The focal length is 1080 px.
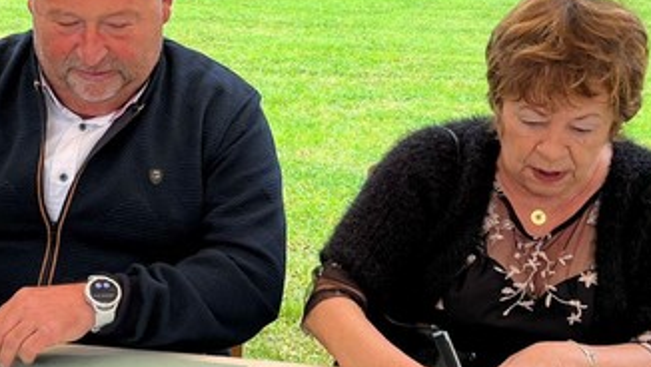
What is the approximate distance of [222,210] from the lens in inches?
71.0

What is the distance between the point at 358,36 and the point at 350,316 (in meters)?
6.65

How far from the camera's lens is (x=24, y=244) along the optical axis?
72.8 inches

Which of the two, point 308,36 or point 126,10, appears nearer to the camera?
point 126,10

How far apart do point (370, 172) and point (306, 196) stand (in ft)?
9.42

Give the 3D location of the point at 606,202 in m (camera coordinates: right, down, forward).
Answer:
(0.45, 0.03, 1.78)

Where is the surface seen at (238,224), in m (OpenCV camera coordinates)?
(-0.14, 0.07, 1.78)

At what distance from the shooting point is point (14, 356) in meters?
1.47

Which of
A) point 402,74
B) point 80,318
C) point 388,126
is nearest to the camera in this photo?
point 80,318

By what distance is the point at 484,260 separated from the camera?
1.81m

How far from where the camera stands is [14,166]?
180cm

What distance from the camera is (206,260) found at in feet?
5.69

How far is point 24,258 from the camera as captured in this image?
1.85 m

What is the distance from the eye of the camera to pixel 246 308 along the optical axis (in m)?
1.73

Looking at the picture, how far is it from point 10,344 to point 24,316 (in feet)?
0.15

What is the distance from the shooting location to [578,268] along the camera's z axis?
5.88 feet

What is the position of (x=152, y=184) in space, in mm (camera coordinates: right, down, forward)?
(-292, 2, 1810)

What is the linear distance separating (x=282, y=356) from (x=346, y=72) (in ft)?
12.4

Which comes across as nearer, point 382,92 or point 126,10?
point 126,10

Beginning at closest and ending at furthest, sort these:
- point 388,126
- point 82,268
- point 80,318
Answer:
point 80,318 < point 82,268 < point 388,126

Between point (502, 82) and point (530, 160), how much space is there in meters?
0.13

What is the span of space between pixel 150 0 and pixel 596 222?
2.63 ft

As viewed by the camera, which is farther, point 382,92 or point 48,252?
point 382,92
